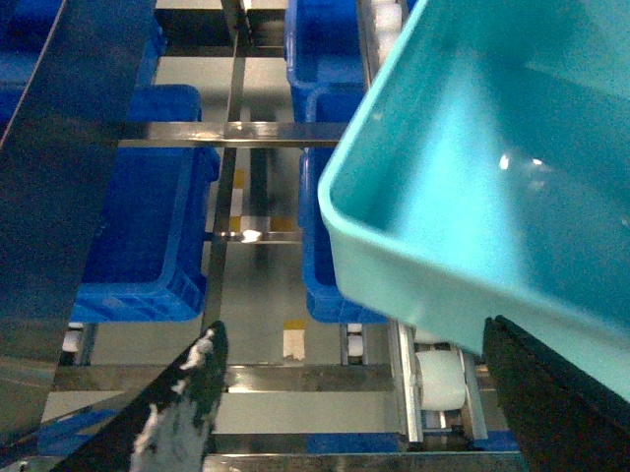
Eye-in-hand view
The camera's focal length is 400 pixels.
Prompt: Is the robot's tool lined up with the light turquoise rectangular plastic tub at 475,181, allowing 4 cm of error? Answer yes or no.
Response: No

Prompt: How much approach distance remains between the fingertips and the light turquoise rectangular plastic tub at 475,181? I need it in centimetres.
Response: Along the tool axis, the light turquoise rectangular plastic tub at 475,181 sits beyond the tool tip by 17.1 cm.

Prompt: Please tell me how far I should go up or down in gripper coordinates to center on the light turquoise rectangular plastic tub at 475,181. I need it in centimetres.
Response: For the arm to point straight at the light turquoise rectangular plastic tub at 475,181, its up/down shift in the end effector's frame is 2.7 cm down.

